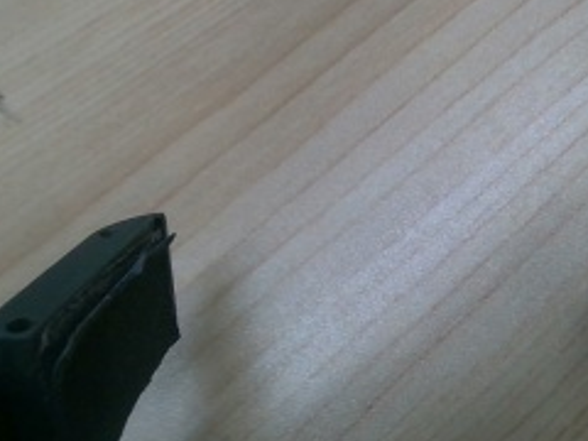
Tell me the distance between point (x=236, y=275) and point (x=194, y=344). Give it in metres. Number only.
Answer:
0.016
Tell me the distance between point (x=579, y=361) and point (x=351, y=123). Give it in metres. Number only.
Answer:
0.068
Tell me the distance between point (x=28, y=437) and point (x=280, y=55). Give it in metres. Number only.
Answer:
0.096
Estimate the camera's range to point (x=280, y=55). Give it in metres. Number only.
Answer:
0.130
